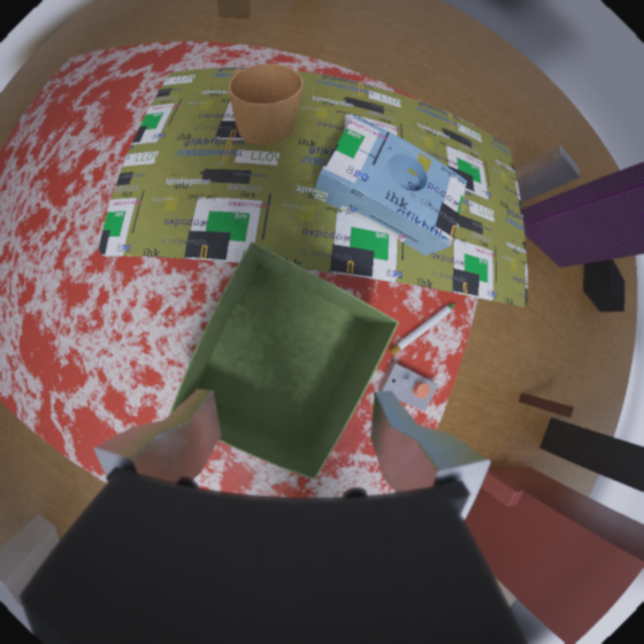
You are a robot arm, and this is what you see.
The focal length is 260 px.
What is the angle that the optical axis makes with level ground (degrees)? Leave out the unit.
80
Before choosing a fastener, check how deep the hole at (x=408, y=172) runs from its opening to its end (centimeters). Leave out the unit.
1.8
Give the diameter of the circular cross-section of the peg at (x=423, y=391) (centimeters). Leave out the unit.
1.9
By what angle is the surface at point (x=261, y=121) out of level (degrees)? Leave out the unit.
88
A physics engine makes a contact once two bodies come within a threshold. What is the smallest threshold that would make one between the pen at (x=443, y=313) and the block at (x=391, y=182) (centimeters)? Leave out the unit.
7.0
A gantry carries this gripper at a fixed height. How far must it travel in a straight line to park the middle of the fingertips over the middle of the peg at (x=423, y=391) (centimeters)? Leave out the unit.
16.8
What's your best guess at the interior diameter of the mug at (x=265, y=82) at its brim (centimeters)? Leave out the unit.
7.8
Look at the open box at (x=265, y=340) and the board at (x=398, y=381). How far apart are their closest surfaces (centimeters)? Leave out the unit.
4.8
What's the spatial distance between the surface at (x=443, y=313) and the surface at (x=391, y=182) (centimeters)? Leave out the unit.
17.1
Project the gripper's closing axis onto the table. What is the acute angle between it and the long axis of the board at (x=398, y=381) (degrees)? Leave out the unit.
27
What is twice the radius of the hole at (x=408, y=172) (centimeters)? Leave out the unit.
5.0
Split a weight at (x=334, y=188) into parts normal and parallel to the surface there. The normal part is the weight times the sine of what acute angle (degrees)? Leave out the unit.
0
